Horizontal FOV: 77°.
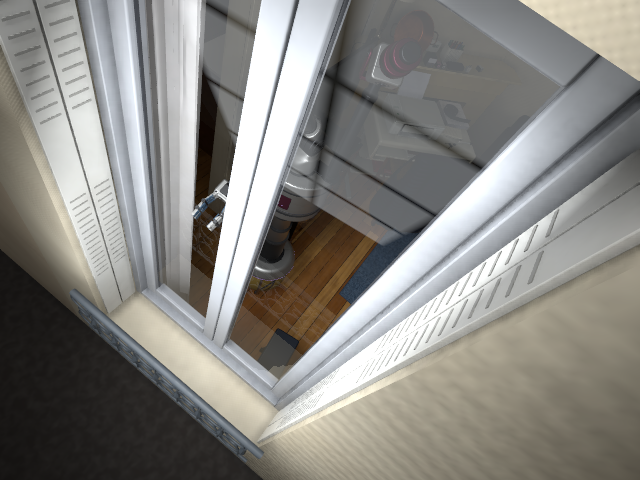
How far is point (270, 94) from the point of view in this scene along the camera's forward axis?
71.4 cm

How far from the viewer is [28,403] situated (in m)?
2.110

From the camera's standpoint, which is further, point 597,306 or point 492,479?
point 492,479

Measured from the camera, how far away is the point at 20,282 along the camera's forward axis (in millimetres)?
2391

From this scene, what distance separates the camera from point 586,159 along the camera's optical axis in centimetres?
45.5

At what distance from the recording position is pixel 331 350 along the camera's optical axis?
4.039 ft

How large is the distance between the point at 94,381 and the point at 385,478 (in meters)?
1.916

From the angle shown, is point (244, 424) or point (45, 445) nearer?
point (244, 424)

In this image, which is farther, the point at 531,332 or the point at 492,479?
the point at 492,479

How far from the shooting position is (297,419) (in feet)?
3.885

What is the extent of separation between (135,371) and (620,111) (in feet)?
8.263

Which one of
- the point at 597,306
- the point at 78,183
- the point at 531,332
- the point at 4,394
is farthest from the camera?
the point at 4,394

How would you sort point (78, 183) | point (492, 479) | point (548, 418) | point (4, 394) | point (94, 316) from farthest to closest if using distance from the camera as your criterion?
point (4, 394) → point (94, 316) → point (78, 183) → point (492, 479) → point (548, 418)

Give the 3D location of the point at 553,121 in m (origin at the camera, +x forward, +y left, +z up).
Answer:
(0.482, -0.280, 0.142)

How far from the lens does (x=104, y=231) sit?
1397mm

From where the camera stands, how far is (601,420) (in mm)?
427

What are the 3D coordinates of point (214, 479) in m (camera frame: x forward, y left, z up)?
(2.181, 0.572, -1.298)

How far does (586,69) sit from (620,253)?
225mm

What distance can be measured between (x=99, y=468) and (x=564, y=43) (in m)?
2.549

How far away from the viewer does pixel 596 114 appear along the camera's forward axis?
453mm

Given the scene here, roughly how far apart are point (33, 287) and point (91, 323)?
3.471 feet

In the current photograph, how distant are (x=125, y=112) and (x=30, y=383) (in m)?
1.887

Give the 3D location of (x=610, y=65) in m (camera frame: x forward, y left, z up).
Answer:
(0.418, -0.302, 0.181)
